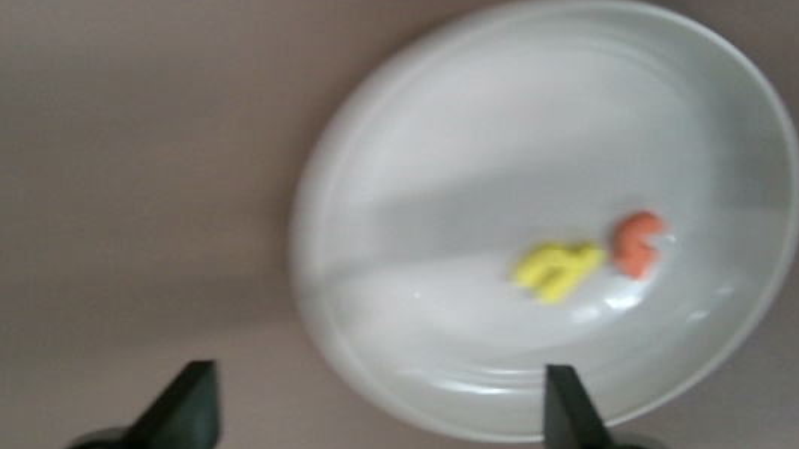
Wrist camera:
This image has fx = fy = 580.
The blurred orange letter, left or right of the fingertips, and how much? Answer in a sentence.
To be in line with the blurred orange letter, the fingertips should slide 0.102 metres right.
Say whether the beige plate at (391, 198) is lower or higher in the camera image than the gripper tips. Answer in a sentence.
In the camera image, the beige plate at (391, 198) appears higher than the gripper tips.
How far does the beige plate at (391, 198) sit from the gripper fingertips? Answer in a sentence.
Measured from the fingertips, the beige plate is 0.087 metres away.
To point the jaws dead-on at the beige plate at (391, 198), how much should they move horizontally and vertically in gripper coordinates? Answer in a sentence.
To line the gripper up with the beige plate at (391, 198) in its own frame, it should move 0.002 metres left and 0.039 metres up.
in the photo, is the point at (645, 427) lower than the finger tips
Yes.
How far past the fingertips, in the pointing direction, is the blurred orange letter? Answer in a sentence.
The along-axis distance from the fingertips to the blurred orange letter works out to 0.086 metres.
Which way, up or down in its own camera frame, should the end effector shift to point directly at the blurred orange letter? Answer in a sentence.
In the gripper's camera frame, the direction toward the blurred orange letter is up.
